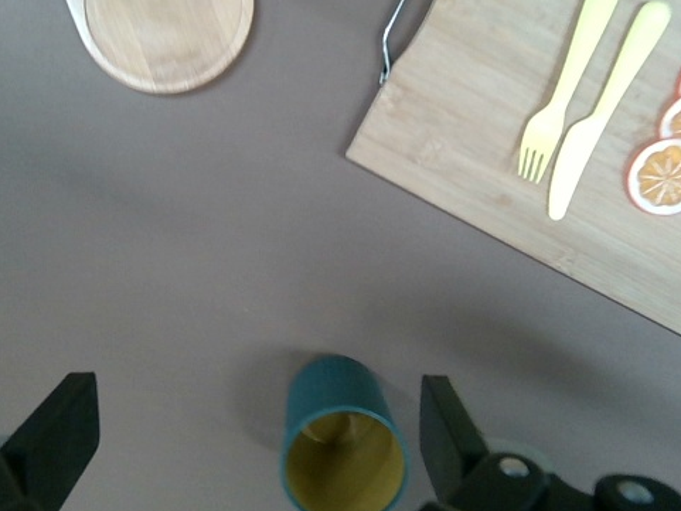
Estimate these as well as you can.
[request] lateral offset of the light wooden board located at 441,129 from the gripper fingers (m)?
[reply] About 0.121 meters right.
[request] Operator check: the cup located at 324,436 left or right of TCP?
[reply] Easy: right.
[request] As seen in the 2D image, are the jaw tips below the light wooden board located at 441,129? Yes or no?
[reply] Yes.
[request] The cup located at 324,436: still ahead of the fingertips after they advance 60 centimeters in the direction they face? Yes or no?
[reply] No.
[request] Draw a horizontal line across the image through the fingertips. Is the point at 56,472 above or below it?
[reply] In the image, the point at 56,472 is below the fingertips.
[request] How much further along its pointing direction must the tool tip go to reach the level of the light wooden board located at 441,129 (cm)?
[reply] Roughly 25.7 centimeters ahead of the tips.
